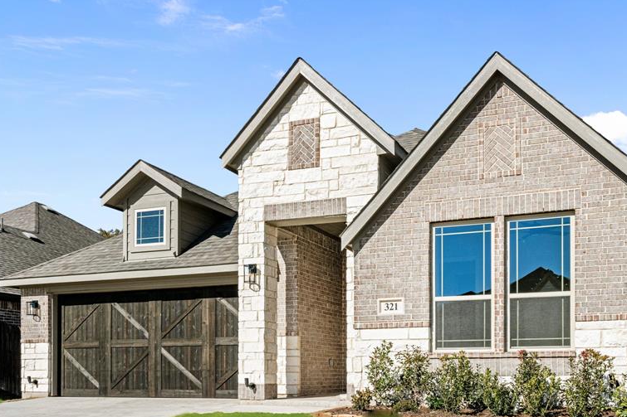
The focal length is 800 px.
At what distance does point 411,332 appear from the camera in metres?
14.3

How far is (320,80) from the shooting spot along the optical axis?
1741 cm

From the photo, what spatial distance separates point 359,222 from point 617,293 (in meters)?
4.73

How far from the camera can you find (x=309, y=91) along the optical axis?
1781 centimetres

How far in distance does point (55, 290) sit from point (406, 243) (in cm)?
1100

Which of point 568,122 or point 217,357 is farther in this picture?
point 217,357

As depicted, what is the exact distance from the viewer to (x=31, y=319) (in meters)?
21.5

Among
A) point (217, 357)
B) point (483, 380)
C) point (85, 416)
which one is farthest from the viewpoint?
point (217, 357)

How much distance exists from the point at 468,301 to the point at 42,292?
40.6ft

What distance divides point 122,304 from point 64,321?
1.97 metres

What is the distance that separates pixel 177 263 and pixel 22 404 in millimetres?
4979

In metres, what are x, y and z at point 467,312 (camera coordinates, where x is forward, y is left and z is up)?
(14.05, -2.75, -1.87)

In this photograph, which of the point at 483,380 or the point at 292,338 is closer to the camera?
the point at 483,380

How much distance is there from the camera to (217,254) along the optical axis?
19.2 metres

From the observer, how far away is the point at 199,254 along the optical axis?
19.5 metres

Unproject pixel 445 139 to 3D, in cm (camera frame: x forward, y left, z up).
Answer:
(1458, -243, 127)

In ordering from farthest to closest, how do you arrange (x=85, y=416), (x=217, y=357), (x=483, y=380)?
(x=217, y=357) → (x=85, y=416) → (x=483, y=380)

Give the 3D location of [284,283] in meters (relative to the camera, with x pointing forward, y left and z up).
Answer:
(18.72, 0.68, -1.78)

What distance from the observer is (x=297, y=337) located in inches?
734

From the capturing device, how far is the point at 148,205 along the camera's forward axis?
20586 millimetres

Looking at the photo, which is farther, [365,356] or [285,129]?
[285,129]

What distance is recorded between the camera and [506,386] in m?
12.9

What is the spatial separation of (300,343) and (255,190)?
150 inches
